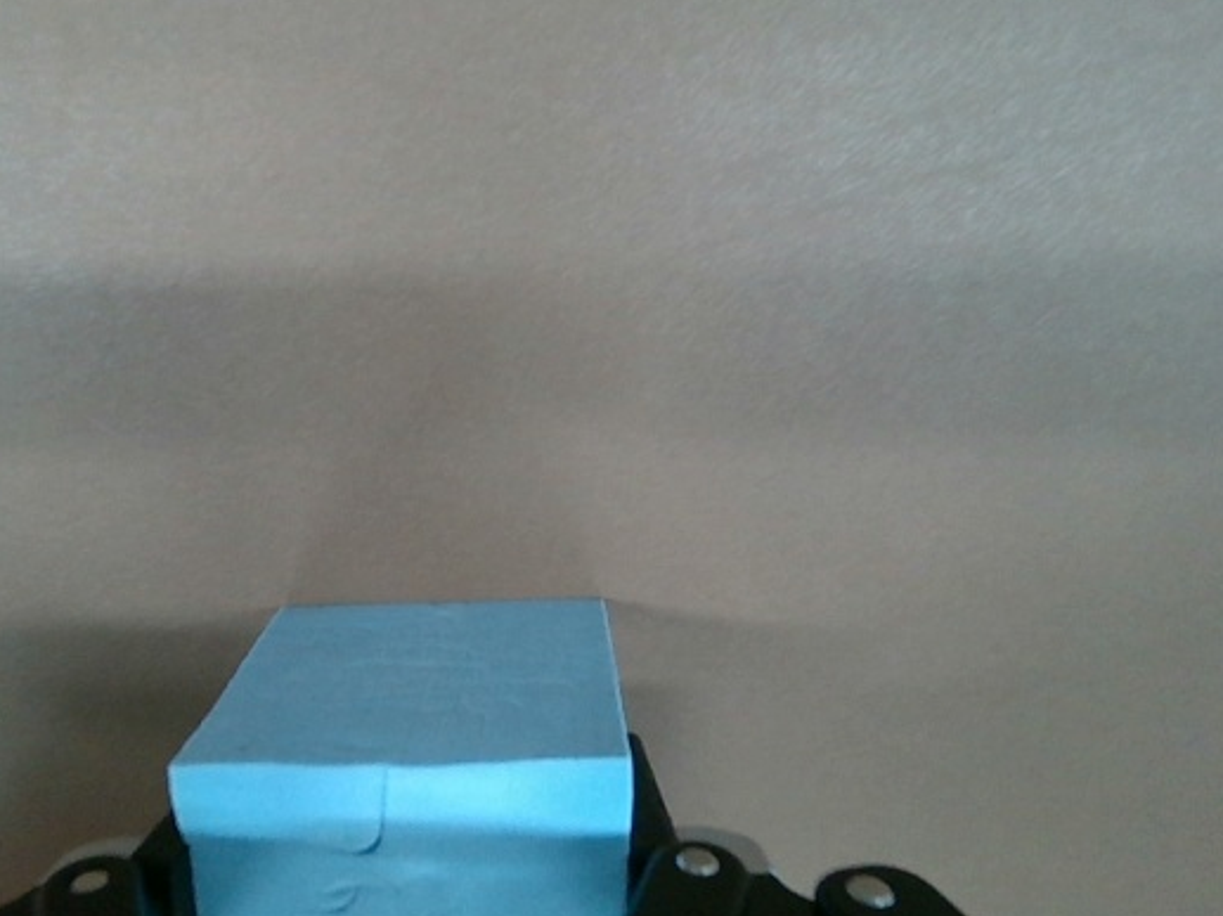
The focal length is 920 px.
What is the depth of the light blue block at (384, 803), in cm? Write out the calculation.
True span ≈ 5.8 cm
Opposite edges: (173, 803), (630, 803)
Span in the image = 630 − 173 = 457 px
Distance = focal length × true span / span in the image = 920 × 5.8 / 457 = 11.7 cm
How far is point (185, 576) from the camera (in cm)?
16.9
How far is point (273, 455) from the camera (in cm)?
16.4
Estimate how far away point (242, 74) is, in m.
0.152
